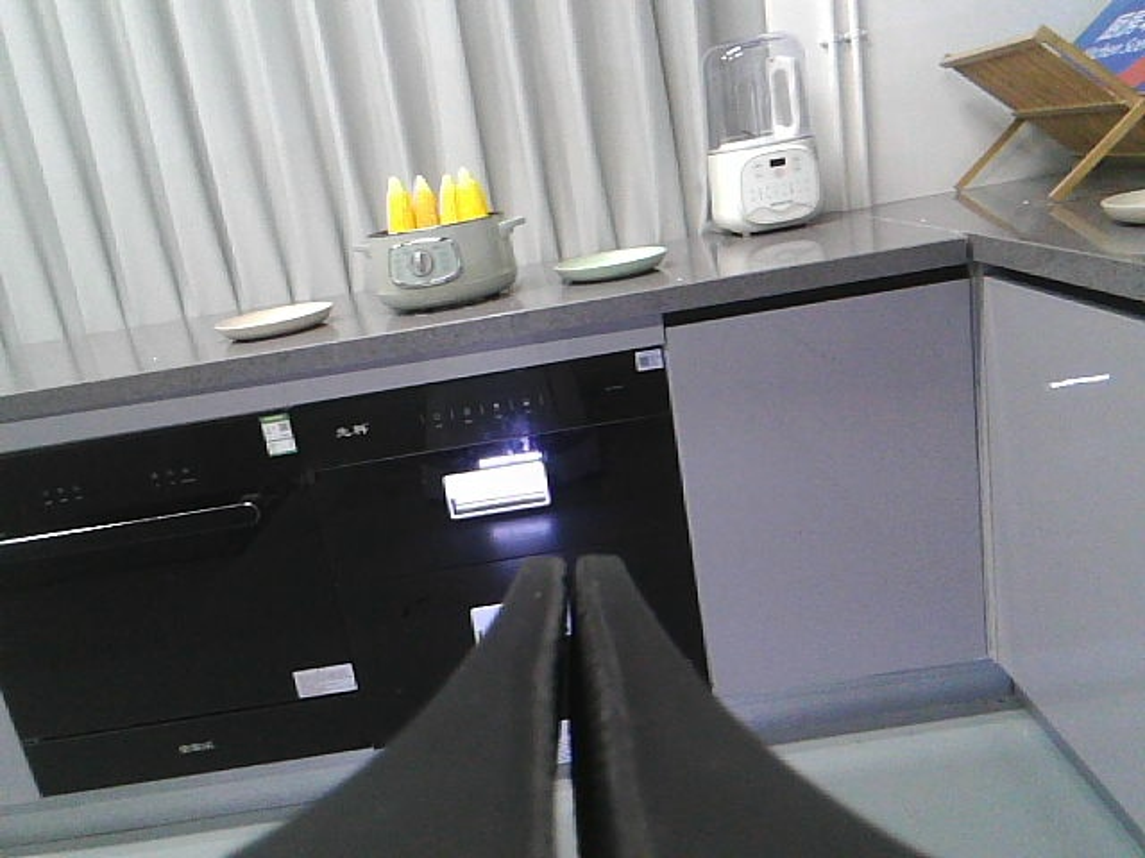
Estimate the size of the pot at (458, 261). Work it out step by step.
True size ≈ 24.7 cm
Edges: (368, 277), (513, 252)
Apparent size = √((513 - 368)² + (277 - 252)²) = 147 px
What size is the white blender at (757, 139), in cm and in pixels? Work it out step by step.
True size ≈ 35.8 cm
Edges: (744, 42), (770, 228)
Apparent size = √((770 - 744)² + (228 - 42)²) = 188 px
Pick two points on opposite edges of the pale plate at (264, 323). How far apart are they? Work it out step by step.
True size ≈ 17.8 cm
Edges: (221, 332), (330, 310)
Apparent size = √((330 - 221)² + (332 - 310)²) = 111 px
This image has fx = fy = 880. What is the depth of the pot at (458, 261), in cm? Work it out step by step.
Depth = focal length · true size / apparent size = 880 · 24.7 / 147 = 147.9 cm
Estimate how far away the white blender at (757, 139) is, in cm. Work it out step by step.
Depth = focal length · true size / apparent size = 880 · 35.8 / 188 = 167.6 cm
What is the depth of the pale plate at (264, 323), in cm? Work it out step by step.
Depth = focal length · true size / apparent size = 880 · 17.8 / 111 = 141.1 cm
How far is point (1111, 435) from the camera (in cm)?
102.9
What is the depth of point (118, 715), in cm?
152.4
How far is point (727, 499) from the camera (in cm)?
143.0
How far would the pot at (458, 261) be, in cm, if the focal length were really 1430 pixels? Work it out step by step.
Depth = focal length · true size / apparent size = 1430 · 24.7 / 147 = 240.3 cm
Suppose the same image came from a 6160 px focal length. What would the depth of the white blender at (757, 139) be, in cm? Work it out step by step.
Depth = focal length · true size / apparent size = 6160 · 35.8 / 188 = 1173.0 cm
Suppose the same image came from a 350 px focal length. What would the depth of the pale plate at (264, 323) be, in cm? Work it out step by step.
Depth = focal length · true size / apparent size = 350 · 17.8 / 111 = 56.1 cm
